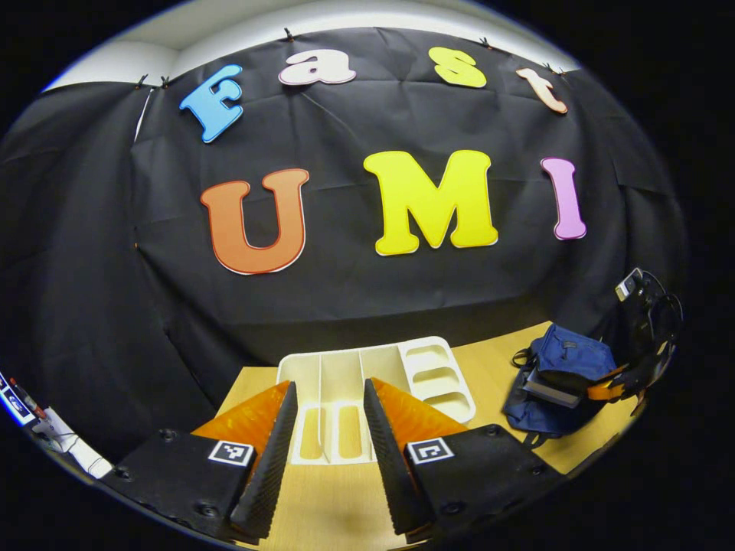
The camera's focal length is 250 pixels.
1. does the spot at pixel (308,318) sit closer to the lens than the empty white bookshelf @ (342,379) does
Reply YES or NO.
NO.
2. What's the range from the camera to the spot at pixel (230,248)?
About 53.4 centimetres.
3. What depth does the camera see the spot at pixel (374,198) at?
About 54.3 centimetres.
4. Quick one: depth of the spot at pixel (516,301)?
About 62.7 centimetres.
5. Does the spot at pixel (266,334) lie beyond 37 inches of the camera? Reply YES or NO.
NO.
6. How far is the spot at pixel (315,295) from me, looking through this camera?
About 57.7 centimetres.
